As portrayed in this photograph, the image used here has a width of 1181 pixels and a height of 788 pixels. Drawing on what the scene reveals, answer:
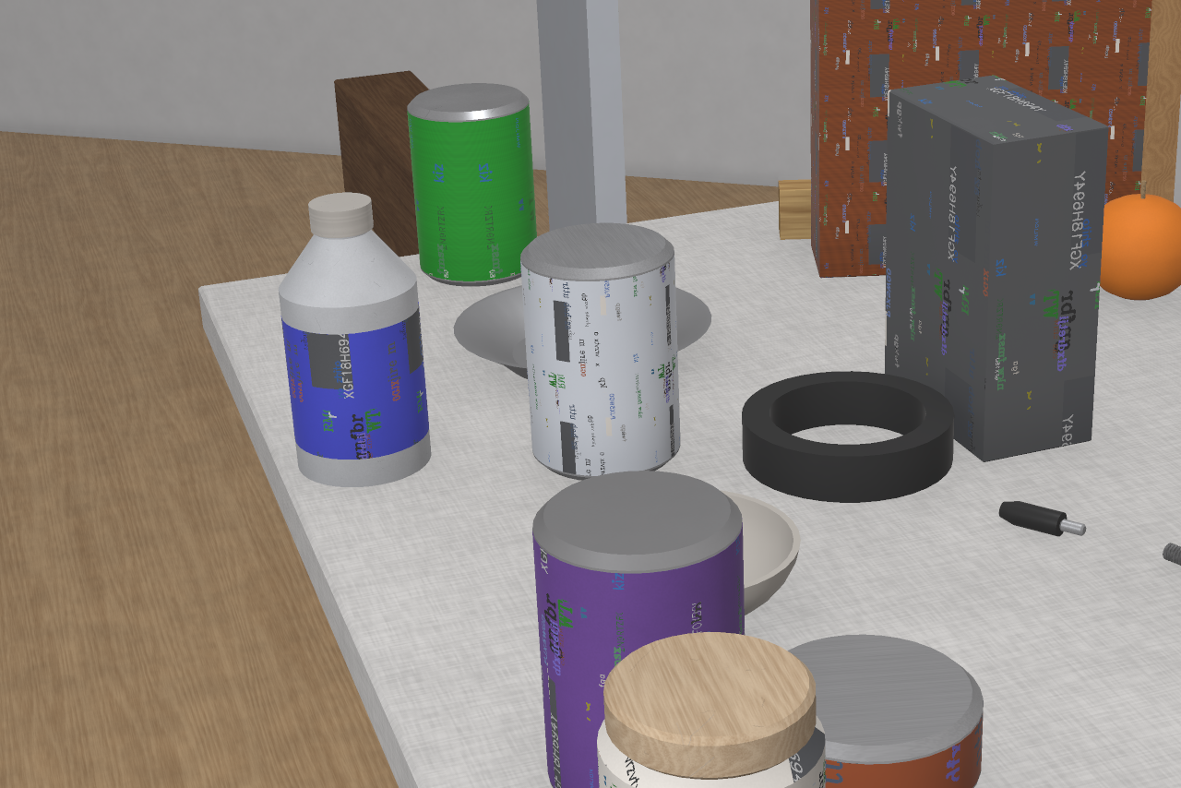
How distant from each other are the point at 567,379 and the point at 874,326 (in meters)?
0.260

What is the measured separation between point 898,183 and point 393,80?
3.487 meters

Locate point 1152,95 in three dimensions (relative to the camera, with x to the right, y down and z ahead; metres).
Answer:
(0.824, -0.438, 3.028)

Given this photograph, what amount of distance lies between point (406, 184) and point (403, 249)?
0.174 metres

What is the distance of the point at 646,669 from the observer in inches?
25.43

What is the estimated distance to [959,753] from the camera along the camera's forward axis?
72.8 cm

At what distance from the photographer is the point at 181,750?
251.2 centimetres

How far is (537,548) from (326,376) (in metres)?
0.297

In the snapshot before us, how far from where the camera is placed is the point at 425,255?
1.270 m

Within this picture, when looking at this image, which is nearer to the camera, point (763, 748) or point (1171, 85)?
point (763, 748)

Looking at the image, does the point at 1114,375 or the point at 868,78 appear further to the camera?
the point at 868,78

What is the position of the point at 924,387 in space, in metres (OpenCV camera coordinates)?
(0.167, -0.003, 1.031)

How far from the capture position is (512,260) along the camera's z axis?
126.2cm

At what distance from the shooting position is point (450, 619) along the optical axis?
2.904 feet

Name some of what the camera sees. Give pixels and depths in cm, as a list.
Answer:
- bottle (353, 352): 98.2 cm

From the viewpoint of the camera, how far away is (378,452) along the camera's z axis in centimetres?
100.5

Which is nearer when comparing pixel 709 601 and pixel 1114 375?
pixel 709 601

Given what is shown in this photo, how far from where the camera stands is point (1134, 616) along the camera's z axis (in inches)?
33.88
